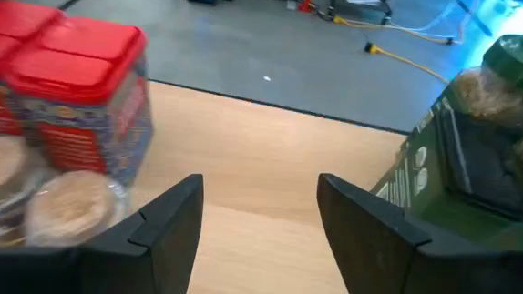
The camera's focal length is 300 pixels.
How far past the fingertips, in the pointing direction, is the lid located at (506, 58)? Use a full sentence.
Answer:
For the fingertips to be even with the lid located at (506, 58), the arm must advance 5.7 cm.
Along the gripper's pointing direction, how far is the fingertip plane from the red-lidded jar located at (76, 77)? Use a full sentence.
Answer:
Measured along the approach axis, the fingertips are short of the red-lidded jar located at (76, 77) by 3.7 cm.
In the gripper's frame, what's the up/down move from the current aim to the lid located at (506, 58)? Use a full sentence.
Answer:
To line the gripper up with the lid located at (506, 58) in its own frame, it must move 4.1 cm up.
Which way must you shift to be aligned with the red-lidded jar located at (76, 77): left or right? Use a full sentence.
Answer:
Measured against the claw, the red-lidded jar located at (76, 77) lies left.
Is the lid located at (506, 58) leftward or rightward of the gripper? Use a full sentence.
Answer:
The lid located at (506, 58) lies to the gripper's right.
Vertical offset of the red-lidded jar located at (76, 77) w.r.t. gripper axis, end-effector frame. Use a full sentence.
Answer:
To bring the jaws onto the red-lidded jar located at (76, 77) vertically in the wrist view, the gripper should travel 3.4 cm up.
